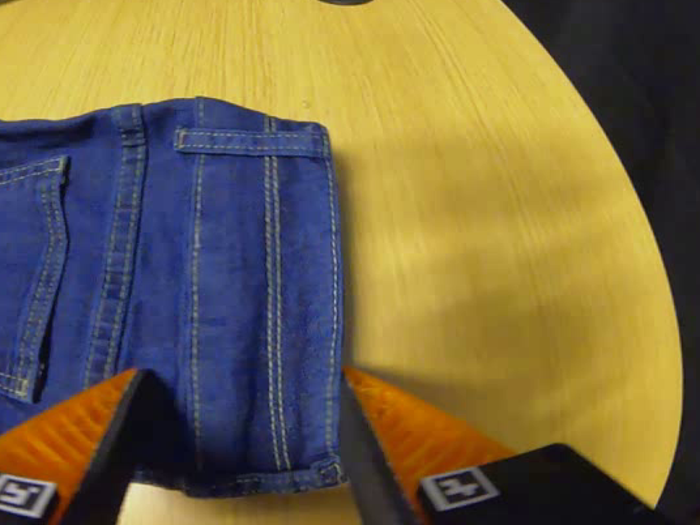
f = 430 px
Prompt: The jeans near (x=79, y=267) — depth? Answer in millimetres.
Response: 149 millimetres or so.

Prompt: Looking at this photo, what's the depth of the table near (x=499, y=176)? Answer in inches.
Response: I'd say 8.9 inches.

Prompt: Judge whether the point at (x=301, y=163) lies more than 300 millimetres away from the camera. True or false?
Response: false

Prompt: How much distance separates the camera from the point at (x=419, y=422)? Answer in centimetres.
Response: 11.4 centimetres, roughly.

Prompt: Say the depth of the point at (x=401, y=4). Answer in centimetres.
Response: The point at (x=401, y=4) sits about 29.2 centimetres away.

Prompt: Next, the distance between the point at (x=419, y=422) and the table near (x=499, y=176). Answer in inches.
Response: It comes to 6.5 inches.

